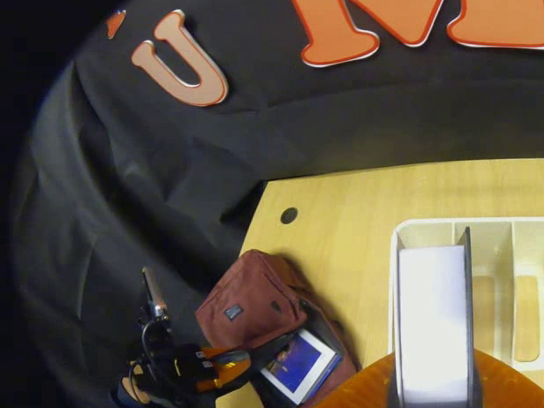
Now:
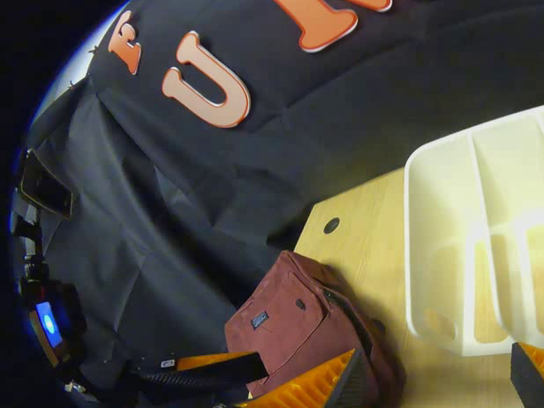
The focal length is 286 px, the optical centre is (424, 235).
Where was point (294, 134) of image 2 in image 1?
[267, 129]
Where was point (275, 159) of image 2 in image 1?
[239, 144]
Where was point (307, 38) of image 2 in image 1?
[312, 50]
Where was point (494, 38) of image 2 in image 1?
[509, 99]
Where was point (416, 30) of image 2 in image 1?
[435, 75]
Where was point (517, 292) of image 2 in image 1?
hidden
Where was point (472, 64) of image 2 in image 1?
[473, 113]
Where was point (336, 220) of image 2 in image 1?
[294, 210]
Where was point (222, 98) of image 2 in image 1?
[195, 81]
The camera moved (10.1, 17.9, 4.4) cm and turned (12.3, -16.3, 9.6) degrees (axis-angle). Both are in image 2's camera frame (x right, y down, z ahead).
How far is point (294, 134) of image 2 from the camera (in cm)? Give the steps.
Match in image 1: (267, 129)
Lens distortion: too large to triangulate
Depth ≈ 58.9 cm
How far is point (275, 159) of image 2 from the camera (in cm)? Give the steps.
Match in image 1: (239, 144)
Lens distortion: too large to triangulate
Depth ≈ 67.0 cm
